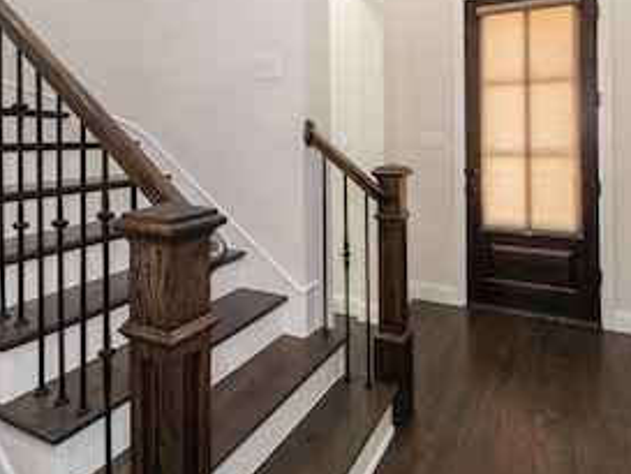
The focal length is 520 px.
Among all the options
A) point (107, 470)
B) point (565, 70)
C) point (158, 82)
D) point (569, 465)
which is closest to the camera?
point (107, 470)

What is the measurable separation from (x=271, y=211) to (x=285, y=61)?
0.71 m

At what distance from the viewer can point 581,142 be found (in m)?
3.29

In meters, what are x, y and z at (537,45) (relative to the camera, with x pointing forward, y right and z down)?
(3.30, 1.49, -1.31)

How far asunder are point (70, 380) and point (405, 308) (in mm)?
1379

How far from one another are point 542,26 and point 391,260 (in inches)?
82.7

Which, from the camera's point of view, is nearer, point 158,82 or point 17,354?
point 17,354

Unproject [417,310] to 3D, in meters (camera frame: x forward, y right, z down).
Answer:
(3.81, 0.71, 0.46)

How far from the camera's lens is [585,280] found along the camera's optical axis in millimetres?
3450

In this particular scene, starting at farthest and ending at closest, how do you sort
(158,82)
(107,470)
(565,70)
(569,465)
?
1. (565,70)
2. (158,82)
3. (569,465)
4. (107,470)

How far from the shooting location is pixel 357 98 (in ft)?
11.2

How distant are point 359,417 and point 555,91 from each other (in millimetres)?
2442

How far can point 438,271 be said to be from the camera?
12.8ft

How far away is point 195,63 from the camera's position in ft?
8.21

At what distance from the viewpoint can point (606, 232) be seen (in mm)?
3331

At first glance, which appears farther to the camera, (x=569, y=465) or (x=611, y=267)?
(x=611, y=267)

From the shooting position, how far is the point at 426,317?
3677 millimetres

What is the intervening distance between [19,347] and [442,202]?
2887mm

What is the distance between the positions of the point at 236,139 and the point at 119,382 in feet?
4.07

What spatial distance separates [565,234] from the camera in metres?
3.47

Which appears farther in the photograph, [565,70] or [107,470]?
[565,70]

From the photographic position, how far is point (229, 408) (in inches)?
74.7

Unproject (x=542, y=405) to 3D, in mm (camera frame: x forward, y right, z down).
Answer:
(2617, 1055, 741)
